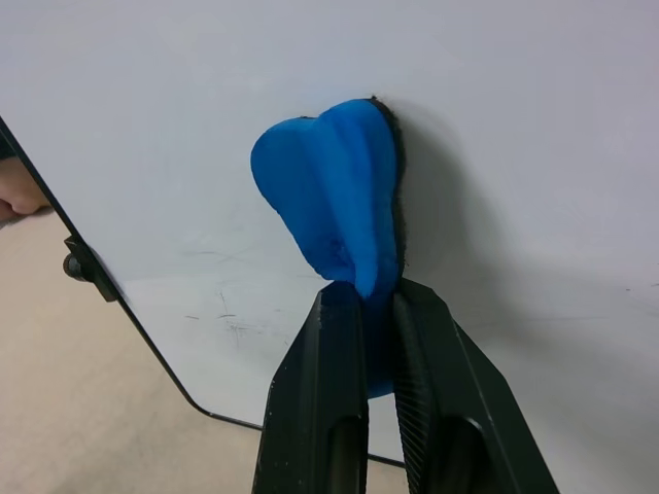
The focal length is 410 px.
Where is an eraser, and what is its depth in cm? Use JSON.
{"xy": [335, 201], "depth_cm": 8.6}
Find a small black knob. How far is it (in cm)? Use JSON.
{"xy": [74, 266], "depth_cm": 15.8}
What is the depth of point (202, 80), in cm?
9.7
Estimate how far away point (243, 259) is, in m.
0.130
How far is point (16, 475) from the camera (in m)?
0.218
